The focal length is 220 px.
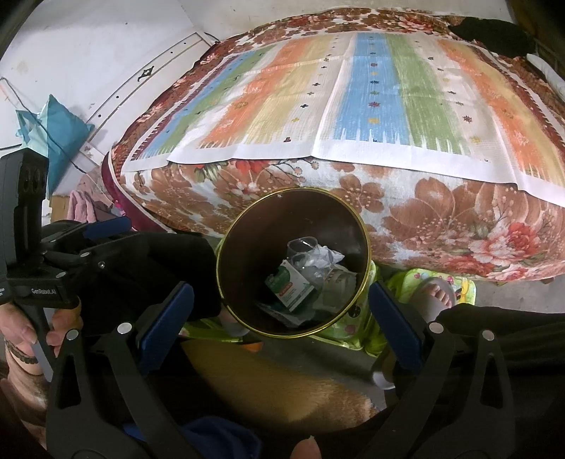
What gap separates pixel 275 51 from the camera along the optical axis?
0.714 metres

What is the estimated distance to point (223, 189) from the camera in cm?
44.8

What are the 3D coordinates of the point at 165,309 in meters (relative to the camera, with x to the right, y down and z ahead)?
(-0.051, 0.038, 0.081)

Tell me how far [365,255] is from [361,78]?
0.407 meters

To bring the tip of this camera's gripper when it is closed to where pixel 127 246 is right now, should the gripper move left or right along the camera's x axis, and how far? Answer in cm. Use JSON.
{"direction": "left", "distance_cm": 10.4}

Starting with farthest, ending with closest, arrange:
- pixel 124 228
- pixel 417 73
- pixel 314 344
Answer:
pixel 314 344 > pixel 417 73 > pixel 124 228

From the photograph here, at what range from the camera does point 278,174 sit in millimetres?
358

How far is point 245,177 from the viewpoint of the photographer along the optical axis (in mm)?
390

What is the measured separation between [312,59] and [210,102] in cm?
35.8

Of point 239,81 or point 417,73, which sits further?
point 239,81

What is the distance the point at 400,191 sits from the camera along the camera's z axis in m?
0.280

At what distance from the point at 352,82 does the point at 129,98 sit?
3.707 feet

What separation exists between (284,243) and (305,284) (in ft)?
0.357

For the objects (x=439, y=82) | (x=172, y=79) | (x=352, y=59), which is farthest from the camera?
(x=172, y=79)

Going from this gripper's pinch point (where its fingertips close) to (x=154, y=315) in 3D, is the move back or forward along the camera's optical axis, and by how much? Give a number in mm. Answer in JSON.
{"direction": "back", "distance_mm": 53}

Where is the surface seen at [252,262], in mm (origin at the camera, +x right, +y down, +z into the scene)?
(-57, 80, 439)

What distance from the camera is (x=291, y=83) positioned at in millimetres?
480

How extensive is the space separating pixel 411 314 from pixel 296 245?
41.6cm

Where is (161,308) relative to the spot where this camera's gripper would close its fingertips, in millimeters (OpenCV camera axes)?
(-54, 1, -48)

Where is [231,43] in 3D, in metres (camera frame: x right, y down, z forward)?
(-0.315, -1.168, 1.023)

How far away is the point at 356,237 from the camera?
0.341 m

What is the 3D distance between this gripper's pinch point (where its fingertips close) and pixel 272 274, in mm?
356

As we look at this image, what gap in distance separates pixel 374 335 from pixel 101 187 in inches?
45.20

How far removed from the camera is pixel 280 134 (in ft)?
1.198

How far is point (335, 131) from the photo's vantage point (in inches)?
12.52

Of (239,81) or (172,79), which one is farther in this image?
(172,79)

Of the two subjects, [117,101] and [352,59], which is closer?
[352,59]
